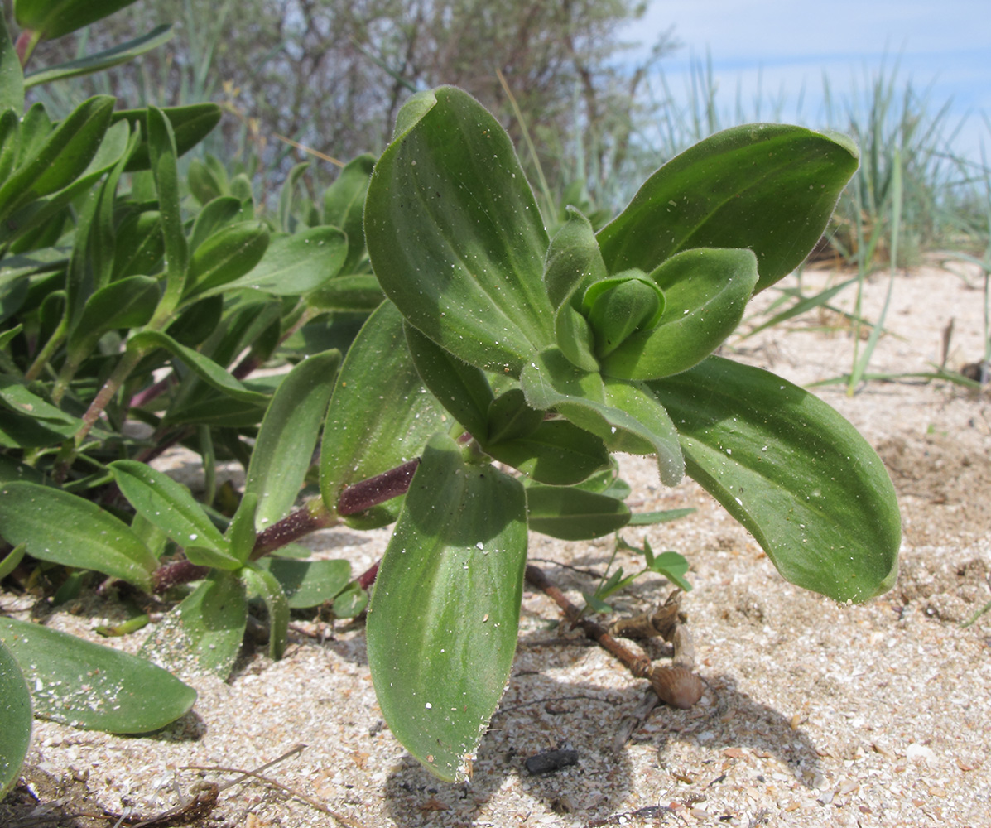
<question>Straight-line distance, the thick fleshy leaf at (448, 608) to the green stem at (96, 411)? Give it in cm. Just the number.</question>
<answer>12.4</answer>
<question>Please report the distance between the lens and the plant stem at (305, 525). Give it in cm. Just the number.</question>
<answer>28.9</answer>
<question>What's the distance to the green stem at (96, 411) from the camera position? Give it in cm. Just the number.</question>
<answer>30.9</answer>
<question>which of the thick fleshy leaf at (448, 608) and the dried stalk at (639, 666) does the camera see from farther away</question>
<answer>dried stalk</answer>
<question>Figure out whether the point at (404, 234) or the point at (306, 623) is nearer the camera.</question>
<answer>point at (404, 234)</answer>
